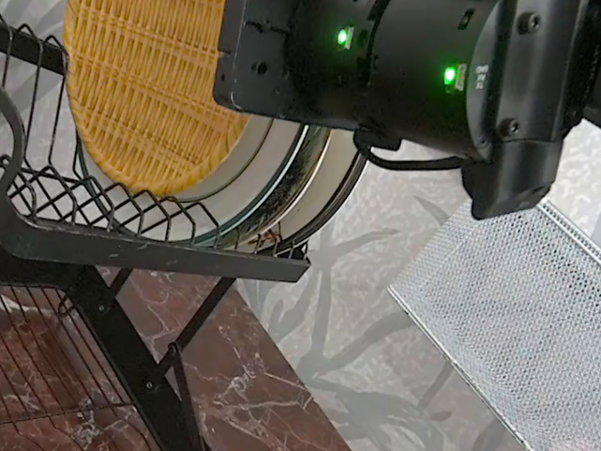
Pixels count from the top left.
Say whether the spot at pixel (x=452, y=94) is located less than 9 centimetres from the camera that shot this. No
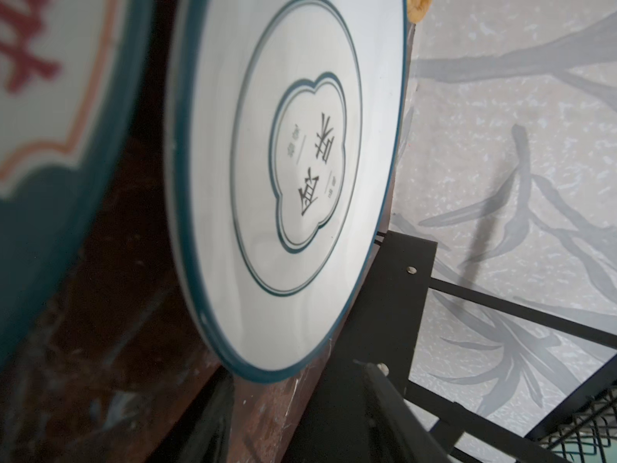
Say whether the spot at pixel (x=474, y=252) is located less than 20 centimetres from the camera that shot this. No
